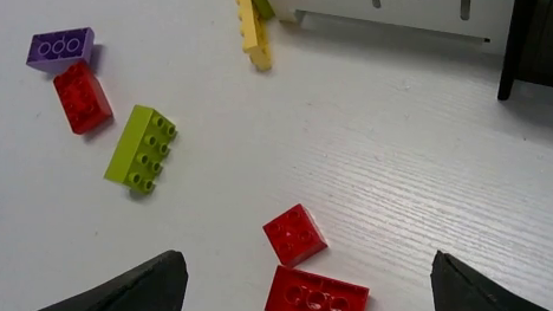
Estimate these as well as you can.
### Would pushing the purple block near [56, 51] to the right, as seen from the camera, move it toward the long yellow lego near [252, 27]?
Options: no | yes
yes

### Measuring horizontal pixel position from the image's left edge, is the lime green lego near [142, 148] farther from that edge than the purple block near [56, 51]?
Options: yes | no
yes

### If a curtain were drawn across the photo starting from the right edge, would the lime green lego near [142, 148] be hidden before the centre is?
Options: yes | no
no

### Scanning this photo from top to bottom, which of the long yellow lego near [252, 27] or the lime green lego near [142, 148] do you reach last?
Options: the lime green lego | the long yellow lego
the lime green lego

